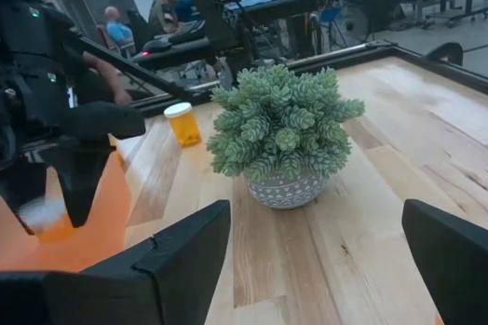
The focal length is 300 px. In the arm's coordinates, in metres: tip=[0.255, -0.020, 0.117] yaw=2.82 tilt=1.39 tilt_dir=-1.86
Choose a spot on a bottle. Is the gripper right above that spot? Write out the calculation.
Bottle: at (47, 222)
Going straight down, the gripper lands: below the picture
Offset right in the picture ≈ -0.240 m
Offset up in the picture ≈ 0.114 m
Picture right, in the arm's axes = (cos(yaw), sin(yaw)) = (cos(2.82), sin(2.82)) = (-0.949, 0.316)
Picture up, in the arm's axes = (-sin(yaw), cos(yaw)) = (-0.316, -0.949)
Move = offset right × picture right + offset up × picture up = -0.240 × (-0.949, 0.316) + 0.114 × (-0.316, -0.949) = (0.192, -0.184) m
Goal = tip + move = (0.255, -0.020) + (0.192, -0.184) = (0.447, -0.204) m
Length of the move = √(0.192² + (-0.184)²) = 0.266 m
Lined up (within 0.02 m)? 0.266 ≥ 0.02, so no
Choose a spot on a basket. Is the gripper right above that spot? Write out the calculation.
Basket: at (107, 209)
Going straight down, the gripper lands: below the picture
Offset right in the picture ≈ -0.243 m
Offset up in the picture ≈ 0.183 m
Picture right, in the arm's axes = (cos(yaw), sin(yaw)) = (cos(2.82), sin(2.82)) = (-0.949, 0.316)
Picture up, in the arm's axes = (-sin(yaw), cos(yaw)) = (-0.316, -0.949)
Move = offset right × picture right + offset up × picture up = -0.243 × (-0.949, 0.316) + 0.183 × (-0.316, -0.949) = (0.173, -0.250) m
Goal = tip + move = (0.255, -0.020) + (0.173, -0.250) = (0.428, -0.270) m
Length of the move = √(0.173² + (-0.250)²) = 0.304 m
Lined up (within 0.02 m)? 0.304 ≥ 0.02, so no
